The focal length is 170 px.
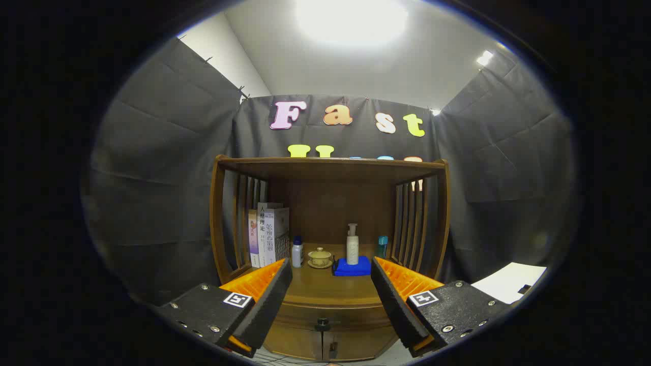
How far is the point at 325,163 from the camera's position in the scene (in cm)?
33.4

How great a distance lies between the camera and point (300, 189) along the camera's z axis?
665 mm

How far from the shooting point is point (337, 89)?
6.942 ft

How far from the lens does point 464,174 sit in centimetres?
88.1

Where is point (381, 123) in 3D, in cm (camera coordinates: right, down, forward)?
(41.1, -60.5, 118.3)

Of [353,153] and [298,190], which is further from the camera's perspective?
[353,153]

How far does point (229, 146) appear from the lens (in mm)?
1035

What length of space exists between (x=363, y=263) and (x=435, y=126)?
4.662 feet

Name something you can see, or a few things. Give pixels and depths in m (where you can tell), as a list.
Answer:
- pump bottle (352, 245): 0.558 m
- brown wooden cabinet (330, 173)
- teal container (382, 246): 0.543 m
- small dark knob (322, 322)
- blue folded cloth (352, 267): 0.510 m
- small white bottle (297, 252): 0.520 m

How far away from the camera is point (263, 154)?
1.074 m

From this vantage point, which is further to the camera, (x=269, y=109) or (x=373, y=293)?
(x=269, y=109)

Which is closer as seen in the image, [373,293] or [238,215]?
[373,293]

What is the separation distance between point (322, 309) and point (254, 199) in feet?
1.458

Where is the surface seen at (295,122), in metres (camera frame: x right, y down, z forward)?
(-0.261, -0.589, 1.156)

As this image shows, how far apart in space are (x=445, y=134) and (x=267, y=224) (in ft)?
4.761

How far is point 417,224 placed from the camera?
1.425 ft

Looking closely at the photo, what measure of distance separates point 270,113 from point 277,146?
0.386m

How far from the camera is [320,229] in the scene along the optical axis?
2.134 feet
